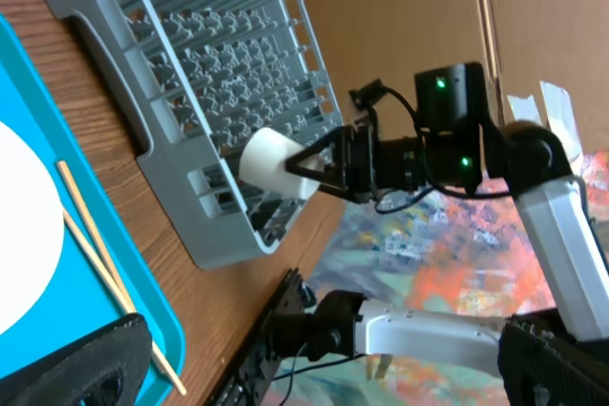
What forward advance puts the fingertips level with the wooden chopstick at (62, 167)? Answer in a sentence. The remaining forward travel before the fingers are even with the wooden chopstick at (62, 167) is 24.5 centimeters.
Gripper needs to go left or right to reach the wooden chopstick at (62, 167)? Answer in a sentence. Measured against the claw, the wooden chopstick at (62, 167) lies left.
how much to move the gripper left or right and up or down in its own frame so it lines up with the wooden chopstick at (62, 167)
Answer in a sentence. It's 24.3 centimeters left and 4.5 centimeters down in the gripper's frame.
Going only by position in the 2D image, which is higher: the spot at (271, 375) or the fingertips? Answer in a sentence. In the 2D image, the fingertips appear higher than the spot at (271, 375).
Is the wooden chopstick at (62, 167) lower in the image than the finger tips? No.
